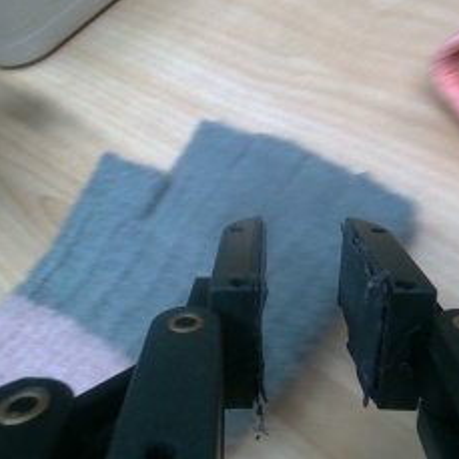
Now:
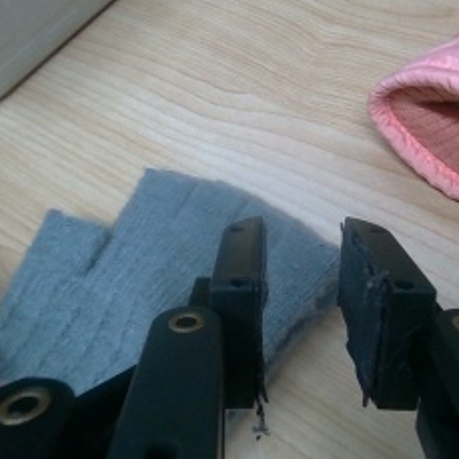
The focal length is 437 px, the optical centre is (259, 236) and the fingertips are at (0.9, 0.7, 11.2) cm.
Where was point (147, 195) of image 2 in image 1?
[205, 146]
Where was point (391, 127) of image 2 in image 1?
[455, 88]
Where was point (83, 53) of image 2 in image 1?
[128, 15]
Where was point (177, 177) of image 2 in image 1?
[235, 129]
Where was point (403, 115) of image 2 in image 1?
out of view
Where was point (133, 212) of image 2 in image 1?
[191, 162]
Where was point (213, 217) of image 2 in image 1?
[274, 168]
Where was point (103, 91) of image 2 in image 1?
[149, 52]
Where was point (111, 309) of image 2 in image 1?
[175, 252]
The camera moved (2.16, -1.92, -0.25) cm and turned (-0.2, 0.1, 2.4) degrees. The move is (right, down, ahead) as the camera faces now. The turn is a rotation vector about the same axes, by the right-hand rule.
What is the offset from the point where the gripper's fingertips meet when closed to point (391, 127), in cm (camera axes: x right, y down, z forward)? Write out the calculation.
Same point in image 1: (455, 88)
Lens distortion: small
Corrected for the turn = (455, 88) rotated by (0.2, -0.1, -2.4) degrees = (448, 78)
Parallax in x = 448 - 391 = 57 px
Pixels from centre = 448 - 259 = 189 px
Depth = (focal length * move right - pixels from centre * move ahead) / parallax = (437 * 2.16 - 189 * (-0.25)) / 57 = (943.92 - (-47.25)) / 57 = 991.17 / 57 = 17.4 cm
Right of the camera = (x - centre x) * depth / focal length = (391 - 259) * 17.4 / 437 = 5.3 cm
Down from the camera = (y - centre y) * depth / focal length = (127 - 236) * 17.4 / 437 = -4.3 cm
From the fingertips = (right, down, depth) - fingertips = (5.3, -4.3, 17.4) - (0.9, 0.7, 11.2) = (4.4, -5.0, 6.2) cm
Between the fingers? no
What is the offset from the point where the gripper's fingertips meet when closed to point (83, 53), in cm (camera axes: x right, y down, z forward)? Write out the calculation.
Same point in image 1: (128, 15)
Lens distortion: small
Corrected for the turn = (128, 15) rotated by (0.2, -0.1, -2.4) degrees = (118, 19)
Parallax in x = 118 - 83 = 35 px
Pixels from centre = 118 - 259 = -141 px
Depth = (focal length * move right - pixels from centre * move ahead) / parallax = (437 * 2.16 - (-141) * (-0.25)) / 35 = (943.92 - 35.25) / 35 = 908.67 / 35 = 26.0 cm
Right of the camera: about -10.6 cm
Down from the camera: about -11.0 cm
From the fingertips = (right, down, depth) - fingertips = (-10.6, -11.0, 26.0) - (0.9, 0.7, 11.2) = (-11.5, -11.7, 14.8) cm
Between the fingers? no
